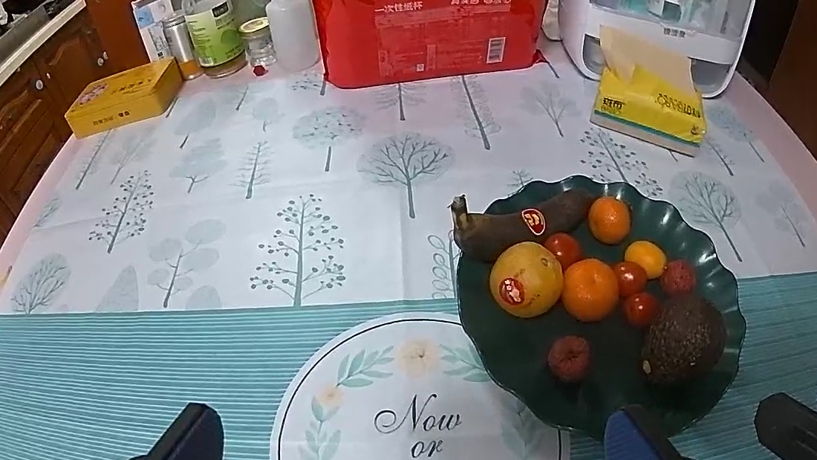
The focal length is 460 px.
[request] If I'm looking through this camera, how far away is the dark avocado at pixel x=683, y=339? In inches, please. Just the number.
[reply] 10.3
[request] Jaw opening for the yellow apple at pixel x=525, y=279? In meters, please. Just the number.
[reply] 0.052
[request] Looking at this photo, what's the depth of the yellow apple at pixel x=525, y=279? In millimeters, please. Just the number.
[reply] 302
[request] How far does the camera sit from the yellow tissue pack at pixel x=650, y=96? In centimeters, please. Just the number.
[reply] 43.0
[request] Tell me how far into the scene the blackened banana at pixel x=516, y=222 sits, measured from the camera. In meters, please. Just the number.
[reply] 0.341
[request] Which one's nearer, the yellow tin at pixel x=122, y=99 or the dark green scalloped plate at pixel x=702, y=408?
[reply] dark green scalloped plate
